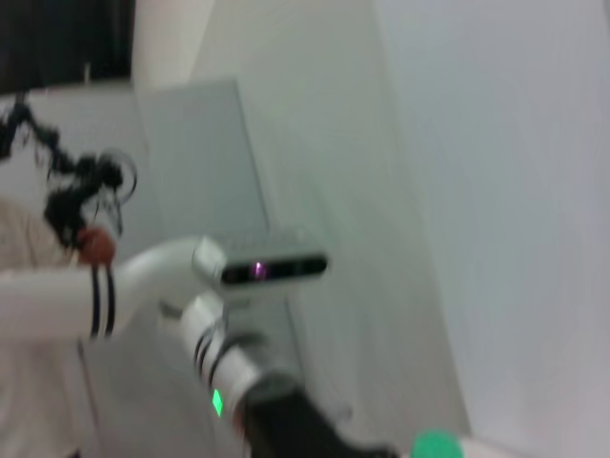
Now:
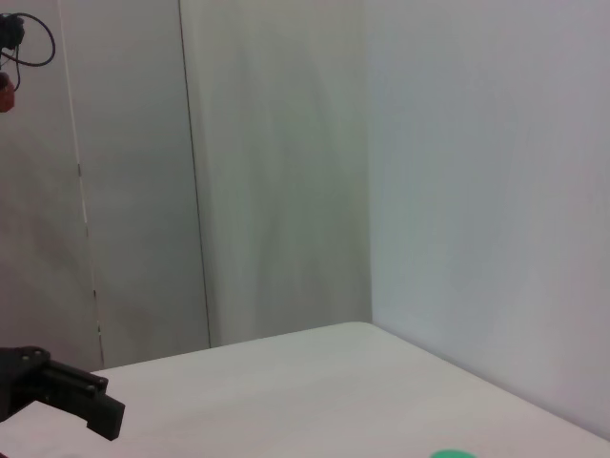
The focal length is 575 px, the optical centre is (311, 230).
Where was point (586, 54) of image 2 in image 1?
[596, 201]
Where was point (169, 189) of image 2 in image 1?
[271, 320]
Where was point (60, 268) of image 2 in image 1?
[188, 407]
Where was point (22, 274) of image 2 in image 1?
[157, 417]
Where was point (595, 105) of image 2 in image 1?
out of view
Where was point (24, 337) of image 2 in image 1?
out of view
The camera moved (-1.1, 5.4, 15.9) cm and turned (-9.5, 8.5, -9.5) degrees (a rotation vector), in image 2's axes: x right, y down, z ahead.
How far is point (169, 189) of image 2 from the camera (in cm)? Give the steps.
In image 1: (271, 320)
Lens distortion: small
Corrected for the turn = (271, 320) rotated by (9.5, -8.5, 9.5) degrees = (178, 210)
Parallax in y = 210 − 189 = 21 px
Pixels from centre = 210 − 230 = -20 px
Depth = (focal length × move down − pixels from centre × move ahead) / parallax = (575 × 5.4 − (-20) × 15.9) / 21 = (3105 − (-318)) / 21 = 3423 / 21 = 163.0 cm
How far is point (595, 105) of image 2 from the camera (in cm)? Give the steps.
In image 1: out of view, so can't triangulate
Depth ≈ 47.9 cm
